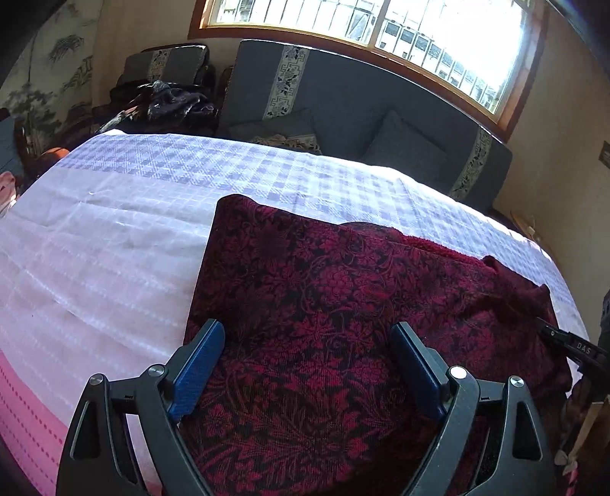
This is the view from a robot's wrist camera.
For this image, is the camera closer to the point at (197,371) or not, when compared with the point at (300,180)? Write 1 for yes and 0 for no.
1
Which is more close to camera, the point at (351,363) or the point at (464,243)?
the point at (351,363)
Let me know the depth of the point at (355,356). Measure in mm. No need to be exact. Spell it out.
one hundred fifteen millimetres
